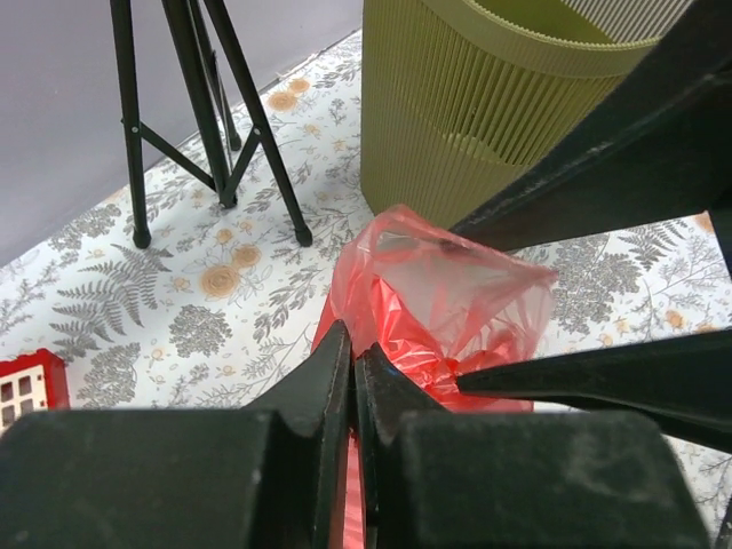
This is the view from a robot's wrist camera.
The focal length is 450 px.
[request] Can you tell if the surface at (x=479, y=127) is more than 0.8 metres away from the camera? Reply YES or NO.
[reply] NO
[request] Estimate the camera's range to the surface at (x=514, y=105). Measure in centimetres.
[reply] The surface at (x=514, y=105) sits about 28.1 centimetres away.
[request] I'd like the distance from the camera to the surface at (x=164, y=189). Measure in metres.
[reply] The surface at (x=164, y=189) sits about 0.539 metres away.
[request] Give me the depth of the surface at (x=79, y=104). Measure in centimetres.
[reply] The depth is 45.5 centimetres.
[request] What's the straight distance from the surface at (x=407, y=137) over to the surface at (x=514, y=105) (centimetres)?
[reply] Approximately 11.9 centimetres.
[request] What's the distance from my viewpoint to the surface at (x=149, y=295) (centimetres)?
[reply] Somewhere near 47.1 centimetres.
